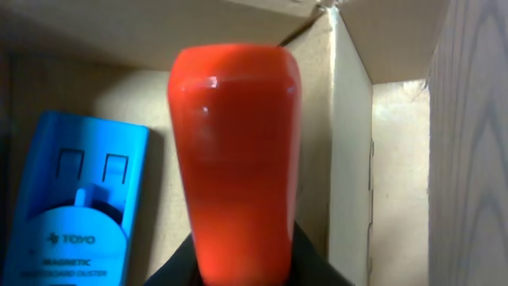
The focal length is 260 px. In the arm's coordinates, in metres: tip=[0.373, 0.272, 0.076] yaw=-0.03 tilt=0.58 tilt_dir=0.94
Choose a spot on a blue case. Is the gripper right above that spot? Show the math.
Blue case: pixel (69, 245)
Where the gripper would land: (208, 198)
Error right in the image ≈ -0.073 m
Error up in the image ≈ -0.015 m
Image right, in the arm's axes = (cos(yaw), sin(yaw)) = (cos(-0.03), sin(-0.03)) = (1.000, -0.030)
Image up, in the arm's axes = (-sin(yaw), cos(yaw)) = (0.030, 1.000)
Move = error right × image right + error up × image up = -0.073 × (1.000, -0.030) + (-0.015) × (0.030, 1.000) = (-0.073, -0.013) m
Goal = tip + move = (0.373, 0.272) + (-0.073, -0.013) = (0.300, 0.259) m
Distance to move = √((-0.073)² + (-0.013)²) = 0.074 m
Lined up (within 0.02 m)? 0.074 ≥ 0.02, so no
